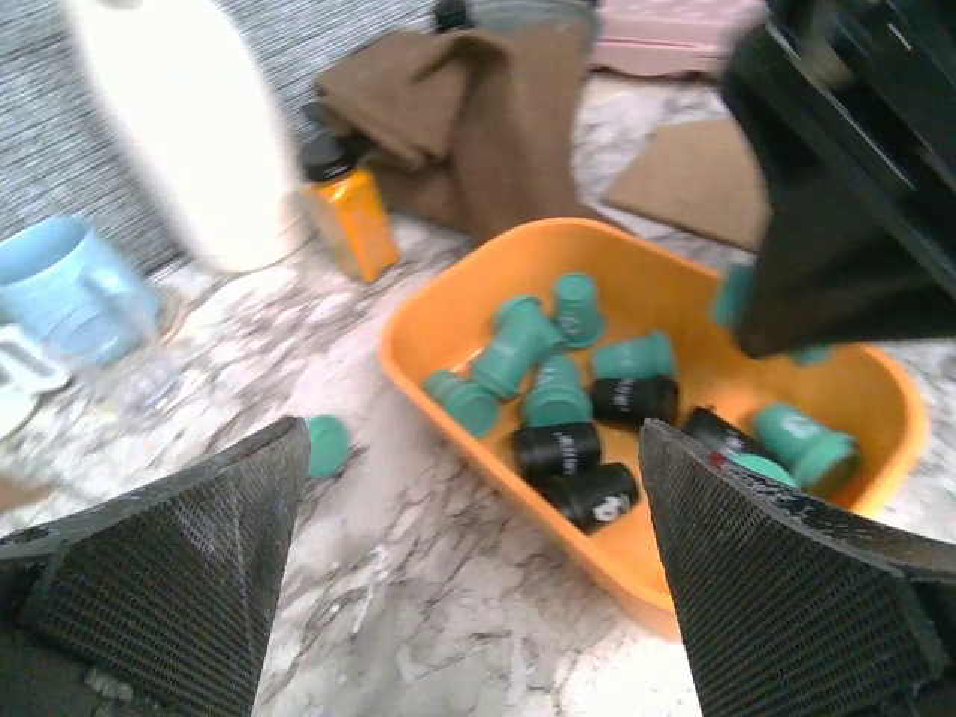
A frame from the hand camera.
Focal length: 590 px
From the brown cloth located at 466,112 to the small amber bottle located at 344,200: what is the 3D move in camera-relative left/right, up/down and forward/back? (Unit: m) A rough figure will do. 0.09 m left, 0.06 m down, 0.01 m forward.
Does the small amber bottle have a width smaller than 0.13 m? Yes.
